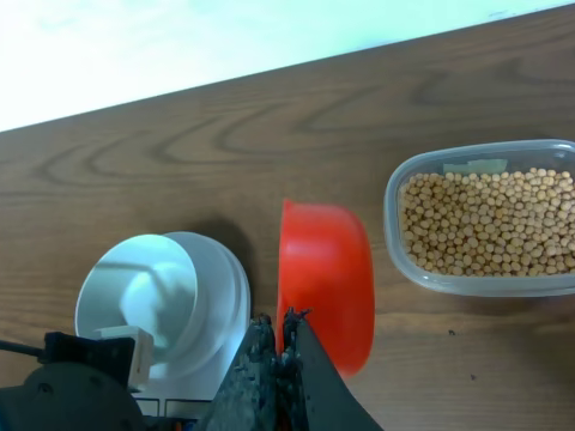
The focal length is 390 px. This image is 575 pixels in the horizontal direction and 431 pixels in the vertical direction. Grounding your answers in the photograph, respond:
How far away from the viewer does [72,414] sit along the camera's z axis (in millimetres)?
155

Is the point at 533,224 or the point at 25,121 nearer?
the point at 533,224

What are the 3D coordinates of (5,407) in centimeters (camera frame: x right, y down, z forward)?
(-10.6, 7.2, 13.9)

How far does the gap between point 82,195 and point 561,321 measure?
1.788 ft

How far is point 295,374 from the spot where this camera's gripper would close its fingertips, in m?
0.022

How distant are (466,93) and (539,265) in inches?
8.55

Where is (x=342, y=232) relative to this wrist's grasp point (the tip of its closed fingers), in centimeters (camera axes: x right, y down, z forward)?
(2.1, -2.9, 2.4)

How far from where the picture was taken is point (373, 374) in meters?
0.332

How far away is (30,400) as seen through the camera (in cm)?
14.9

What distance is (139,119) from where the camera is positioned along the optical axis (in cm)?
55.0

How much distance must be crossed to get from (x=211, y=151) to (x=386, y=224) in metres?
0.262

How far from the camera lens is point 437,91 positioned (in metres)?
0.441

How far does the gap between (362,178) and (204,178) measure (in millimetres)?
189

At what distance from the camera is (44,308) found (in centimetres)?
44.9

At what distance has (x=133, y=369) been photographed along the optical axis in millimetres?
261

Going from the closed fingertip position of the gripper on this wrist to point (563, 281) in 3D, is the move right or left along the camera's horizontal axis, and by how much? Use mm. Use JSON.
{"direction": "right", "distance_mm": 188}

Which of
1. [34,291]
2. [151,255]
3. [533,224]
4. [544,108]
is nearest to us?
[533,224]

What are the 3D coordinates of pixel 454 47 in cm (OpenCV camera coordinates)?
(19.5, -19.7, 46.2)

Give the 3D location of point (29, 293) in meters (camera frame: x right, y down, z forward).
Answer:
(-0.321, 0.098, 0.464)

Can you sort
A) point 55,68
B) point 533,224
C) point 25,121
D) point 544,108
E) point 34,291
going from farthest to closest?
point 25,121
point 55,68
point 34,291
point 544,108
point 533,224

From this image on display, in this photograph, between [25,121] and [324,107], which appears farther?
[25,121]

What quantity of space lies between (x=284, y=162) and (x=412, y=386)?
26.1 centimetres

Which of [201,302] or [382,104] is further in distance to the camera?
[382,104]

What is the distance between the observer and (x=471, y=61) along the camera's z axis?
1.468 feet

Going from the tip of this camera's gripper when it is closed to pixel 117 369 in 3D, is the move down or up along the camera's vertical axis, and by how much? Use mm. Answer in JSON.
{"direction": "down", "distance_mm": 69}

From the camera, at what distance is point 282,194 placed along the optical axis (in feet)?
1.419

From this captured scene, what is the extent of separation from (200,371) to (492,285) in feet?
0.821
